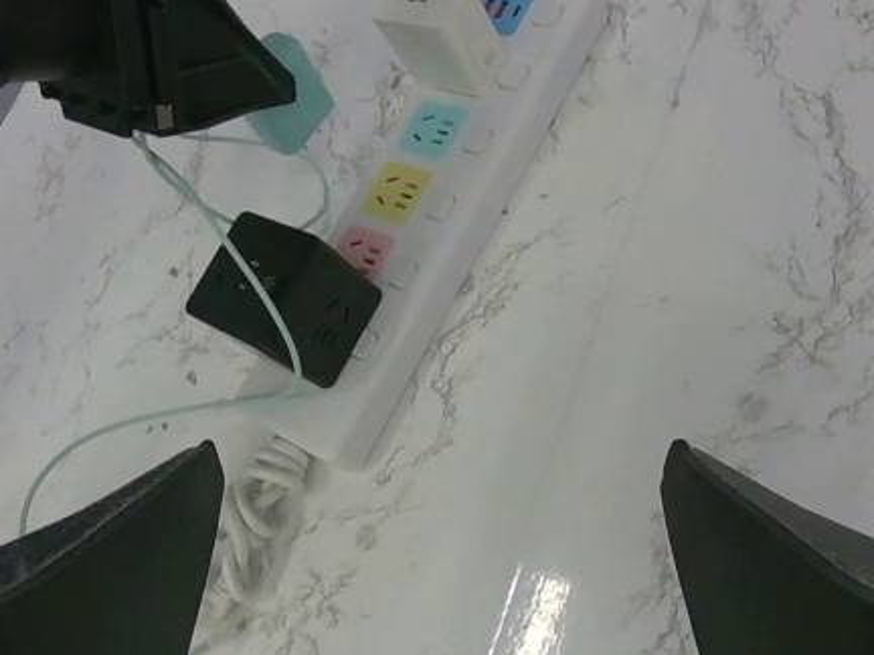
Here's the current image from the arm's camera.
**Can you see if the free teal socket seen at (284, 128) is left of the fingertips?
a. Yes
b. No**
a

**whats the distance gripper tips -> the black adapter
a. 24 cm
b. 42 cm**
a

**Distance, please: fingertips to the white power strip.
a. 28 cm
b. 46 cm**
a

**10 cm forward along the gripper axis — would that still leave it short of the free teal socket seen at (284, 128)?
a. No
b. Yes**
b

**How far are you from the plug seen at (438, 27)? Measure from the fingertips.
a. 56 cm
b. 30 cm**
b

